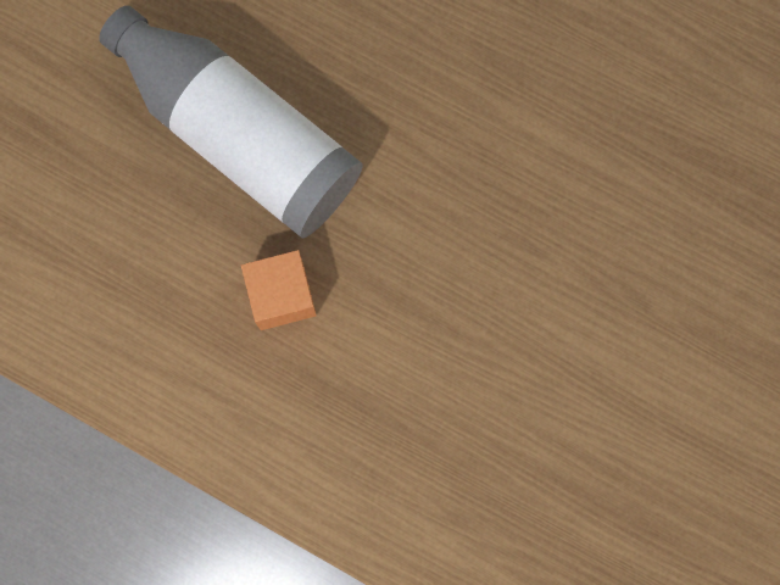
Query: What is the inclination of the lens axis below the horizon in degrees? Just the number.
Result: 80
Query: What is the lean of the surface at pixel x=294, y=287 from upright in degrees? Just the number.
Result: 90
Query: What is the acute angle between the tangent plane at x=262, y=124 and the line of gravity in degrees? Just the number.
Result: 82
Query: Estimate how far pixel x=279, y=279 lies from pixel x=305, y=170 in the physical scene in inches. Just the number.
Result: 2.7
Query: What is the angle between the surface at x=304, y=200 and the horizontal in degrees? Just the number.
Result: 31
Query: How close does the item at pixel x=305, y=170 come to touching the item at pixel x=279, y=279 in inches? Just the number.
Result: 0.4
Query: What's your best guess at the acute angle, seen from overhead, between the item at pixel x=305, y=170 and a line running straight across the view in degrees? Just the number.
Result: 40
